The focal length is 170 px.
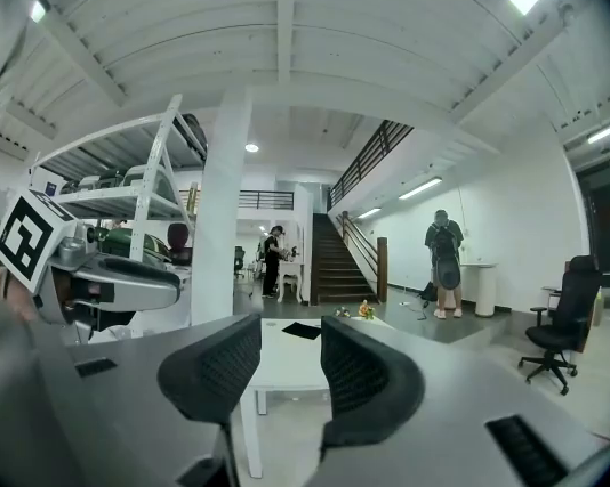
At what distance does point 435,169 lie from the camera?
2.787m

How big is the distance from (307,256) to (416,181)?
2.843 metres

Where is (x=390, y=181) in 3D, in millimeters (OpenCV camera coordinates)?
(1775, -1254, 3294)

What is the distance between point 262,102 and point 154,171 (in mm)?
1277

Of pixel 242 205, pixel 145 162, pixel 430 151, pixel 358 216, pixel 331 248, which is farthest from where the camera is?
pixel 242 205

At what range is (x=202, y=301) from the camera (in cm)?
97.4

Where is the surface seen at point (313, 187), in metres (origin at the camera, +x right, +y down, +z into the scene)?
(0.358, -2.228, 6.692)

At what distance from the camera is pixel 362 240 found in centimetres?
440.8

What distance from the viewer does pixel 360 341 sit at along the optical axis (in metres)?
0.072

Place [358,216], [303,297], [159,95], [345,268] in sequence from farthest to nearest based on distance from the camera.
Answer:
[358,216], [345,268], [303,297], [159,95]

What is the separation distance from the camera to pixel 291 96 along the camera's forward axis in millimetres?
1275

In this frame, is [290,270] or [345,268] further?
[345,268]

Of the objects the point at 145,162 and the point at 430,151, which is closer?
the point at 145,162

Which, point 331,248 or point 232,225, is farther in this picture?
point 331,248

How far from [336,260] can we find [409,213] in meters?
2.149

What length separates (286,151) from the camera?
5810 millimetres

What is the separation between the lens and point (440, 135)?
160.5 cm

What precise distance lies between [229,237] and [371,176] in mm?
3468

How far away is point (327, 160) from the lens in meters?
6.014

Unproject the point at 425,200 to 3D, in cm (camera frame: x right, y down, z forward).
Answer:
(268.1, -92.6, 338.9)

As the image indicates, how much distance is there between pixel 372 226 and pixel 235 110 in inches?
205.89

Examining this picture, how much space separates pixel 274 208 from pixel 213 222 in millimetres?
5669

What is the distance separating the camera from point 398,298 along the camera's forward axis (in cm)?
336.6
